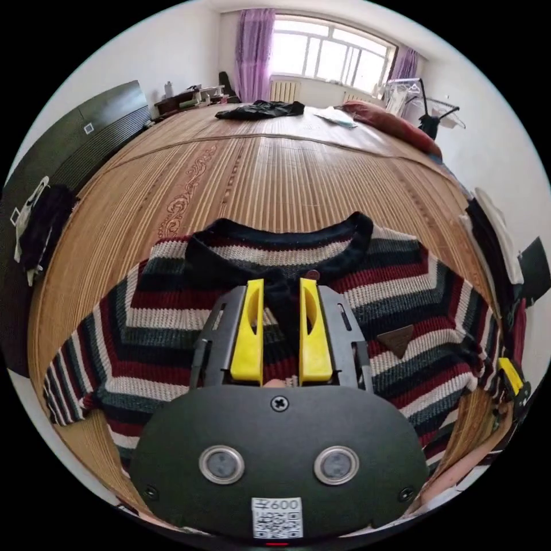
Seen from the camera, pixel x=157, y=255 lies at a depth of 19.7 centimeters.
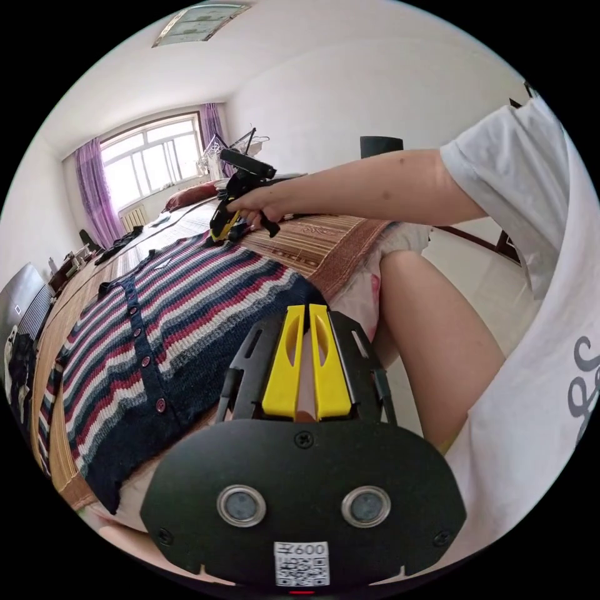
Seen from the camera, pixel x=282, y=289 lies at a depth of 32.4 centimeters.
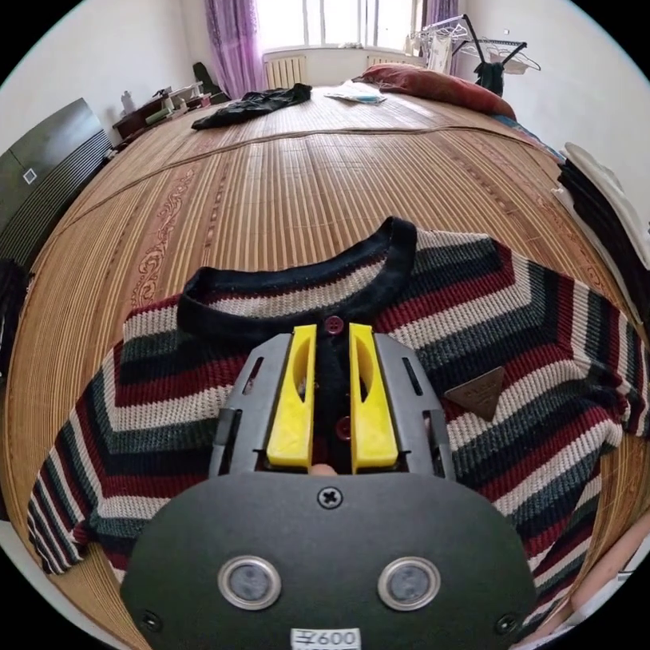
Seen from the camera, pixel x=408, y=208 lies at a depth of 28.0 centimeters.
